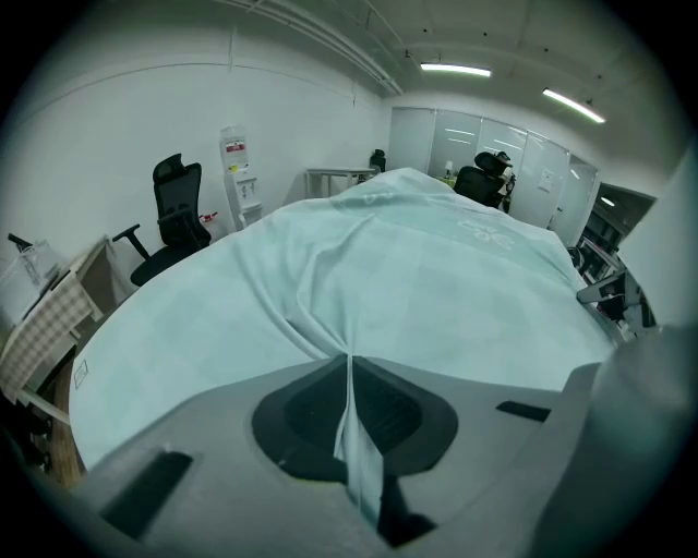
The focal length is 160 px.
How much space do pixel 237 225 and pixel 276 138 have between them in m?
1.250

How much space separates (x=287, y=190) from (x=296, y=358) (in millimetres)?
2629

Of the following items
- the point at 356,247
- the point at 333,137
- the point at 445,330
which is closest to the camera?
the point at 445,330

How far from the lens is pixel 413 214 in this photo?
0.383 metres

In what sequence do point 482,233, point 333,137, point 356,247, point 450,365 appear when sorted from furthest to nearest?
point 333,137
point 482,233
point 356,247
point 450,365

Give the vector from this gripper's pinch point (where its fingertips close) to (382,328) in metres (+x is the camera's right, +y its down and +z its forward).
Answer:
(0.023, -0.005, 0.035)

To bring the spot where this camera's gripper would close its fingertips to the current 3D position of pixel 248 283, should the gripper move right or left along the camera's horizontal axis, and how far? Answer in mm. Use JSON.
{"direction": "left", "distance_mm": 112}

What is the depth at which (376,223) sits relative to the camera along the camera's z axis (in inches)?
12.58

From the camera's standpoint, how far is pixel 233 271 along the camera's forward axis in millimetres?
166

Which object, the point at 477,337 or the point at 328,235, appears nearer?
the point at 477,337

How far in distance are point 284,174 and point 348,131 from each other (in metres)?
1.796

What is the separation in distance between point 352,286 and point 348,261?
47mm

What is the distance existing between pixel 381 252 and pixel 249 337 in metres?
0.197

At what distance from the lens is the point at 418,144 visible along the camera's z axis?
10.834ft

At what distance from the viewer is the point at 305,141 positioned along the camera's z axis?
80.87 inches

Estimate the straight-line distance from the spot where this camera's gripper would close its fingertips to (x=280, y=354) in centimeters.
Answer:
6.2

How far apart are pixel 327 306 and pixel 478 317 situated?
164 mm

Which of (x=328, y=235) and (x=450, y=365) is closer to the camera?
(x=450, y=365)

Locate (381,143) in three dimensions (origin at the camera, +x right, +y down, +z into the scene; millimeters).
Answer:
(863, -3499, 3602)

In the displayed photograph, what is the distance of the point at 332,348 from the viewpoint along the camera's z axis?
0.120 metres

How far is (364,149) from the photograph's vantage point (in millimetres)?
3293

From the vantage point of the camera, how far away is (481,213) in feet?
1.528

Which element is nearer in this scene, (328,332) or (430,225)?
(328,332)

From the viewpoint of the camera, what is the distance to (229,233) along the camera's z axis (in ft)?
5.737

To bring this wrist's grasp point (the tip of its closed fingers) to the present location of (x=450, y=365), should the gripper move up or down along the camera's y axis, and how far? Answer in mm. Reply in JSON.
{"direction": "down", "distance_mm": 22}

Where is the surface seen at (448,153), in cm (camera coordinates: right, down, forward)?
(239.6, -294.3, 302.8)

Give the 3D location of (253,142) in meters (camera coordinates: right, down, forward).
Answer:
(-1.126, -1.597, 1.477)
